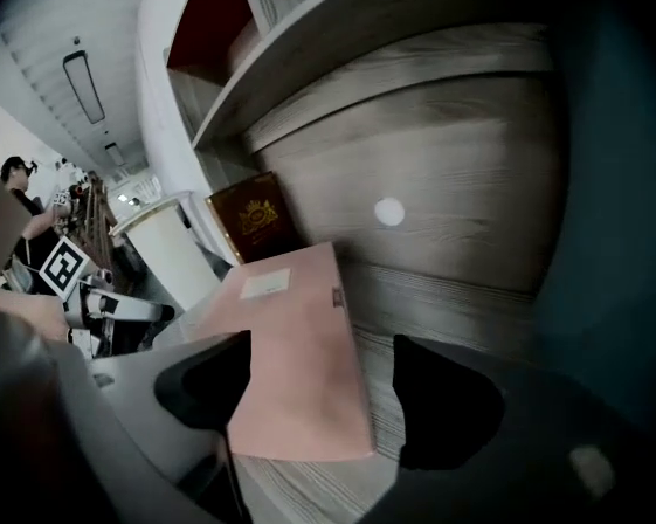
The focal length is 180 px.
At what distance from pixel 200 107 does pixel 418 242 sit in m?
0.514

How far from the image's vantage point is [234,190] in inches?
12.40

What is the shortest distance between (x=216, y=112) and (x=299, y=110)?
125mm

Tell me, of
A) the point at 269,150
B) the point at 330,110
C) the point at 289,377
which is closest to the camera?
the point at 289,377

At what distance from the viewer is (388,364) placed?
19.2 cm

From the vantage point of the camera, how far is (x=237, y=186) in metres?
0.318

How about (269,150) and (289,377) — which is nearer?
(289,377)

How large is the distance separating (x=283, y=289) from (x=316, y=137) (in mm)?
253

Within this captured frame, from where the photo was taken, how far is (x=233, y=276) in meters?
0.341

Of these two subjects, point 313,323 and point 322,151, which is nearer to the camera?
point 313,323

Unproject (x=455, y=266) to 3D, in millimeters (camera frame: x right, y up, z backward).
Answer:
(200, -9, -245)

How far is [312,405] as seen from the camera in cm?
12.9

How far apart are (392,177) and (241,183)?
0.293m

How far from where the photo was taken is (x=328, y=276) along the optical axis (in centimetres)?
26.5

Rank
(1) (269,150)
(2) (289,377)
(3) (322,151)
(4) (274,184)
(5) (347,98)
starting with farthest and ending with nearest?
(4) (274,184), (1) (269,150), (3) (322,151), (5) (347,98), (2) (289,377)

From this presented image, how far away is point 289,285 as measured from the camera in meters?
0.267

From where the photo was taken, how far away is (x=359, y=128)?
0.670ft

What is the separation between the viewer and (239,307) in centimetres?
25.6

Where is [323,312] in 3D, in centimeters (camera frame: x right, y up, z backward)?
(-0.5, -6.2, -21.1)

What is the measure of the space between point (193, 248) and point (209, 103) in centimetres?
81.9

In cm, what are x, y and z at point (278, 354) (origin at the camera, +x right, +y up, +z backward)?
(-5.2, -10.1, -17.6)

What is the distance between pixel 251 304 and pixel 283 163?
0.285 metres

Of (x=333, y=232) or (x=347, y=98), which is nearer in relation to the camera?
(x=347, y=98)
